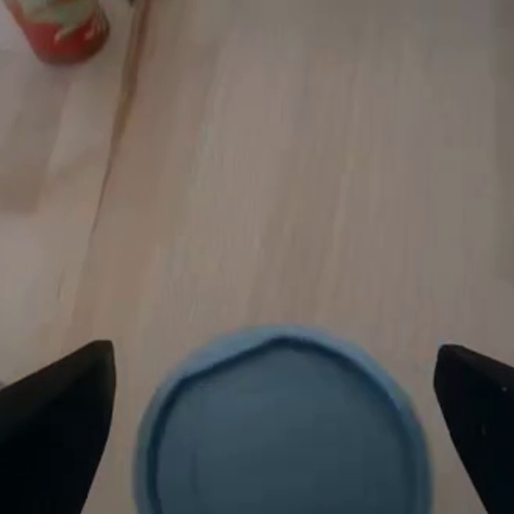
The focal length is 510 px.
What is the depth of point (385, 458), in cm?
11.4
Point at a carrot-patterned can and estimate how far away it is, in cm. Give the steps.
Pixel: (72, 35)
Edge pixels: (24, 31), (108, 31)
Apparent size = 108 - 24 = 84 px
Physical size ~ 6.7 cm
Distance = focal length * physical size / apparent size = 510 * 6.7 / 84 = 40.7 cm
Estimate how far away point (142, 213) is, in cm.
37.2
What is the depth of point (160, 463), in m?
0.119
